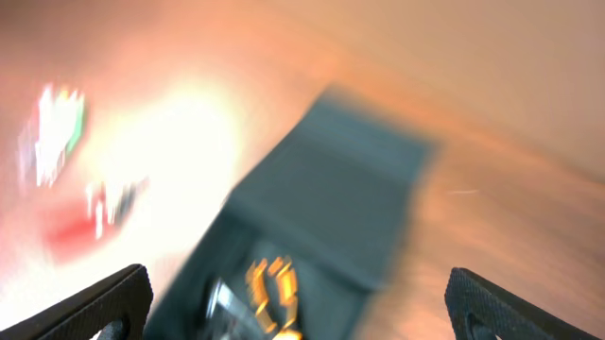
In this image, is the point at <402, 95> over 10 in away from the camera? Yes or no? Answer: yes
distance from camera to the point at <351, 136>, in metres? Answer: 0.479
